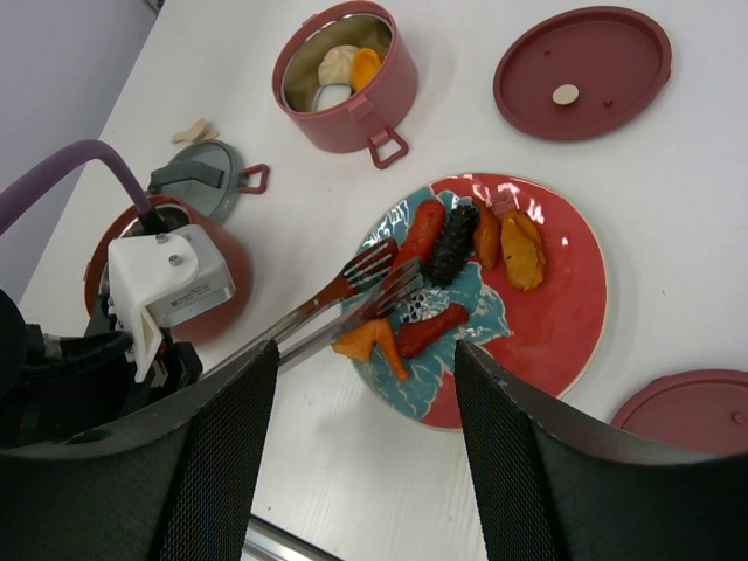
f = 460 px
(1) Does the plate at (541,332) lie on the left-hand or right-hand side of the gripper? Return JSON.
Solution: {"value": "right"}
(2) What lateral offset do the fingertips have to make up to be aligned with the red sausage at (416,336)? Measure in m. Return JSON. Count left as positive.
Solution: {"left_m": -0.038}
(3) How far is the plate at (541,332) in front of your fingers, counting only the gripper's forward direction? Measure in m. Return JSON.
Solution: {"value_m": 0.110}
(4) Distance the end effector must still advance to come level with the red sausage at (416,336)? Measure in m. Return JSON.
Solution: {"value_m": 0.122}
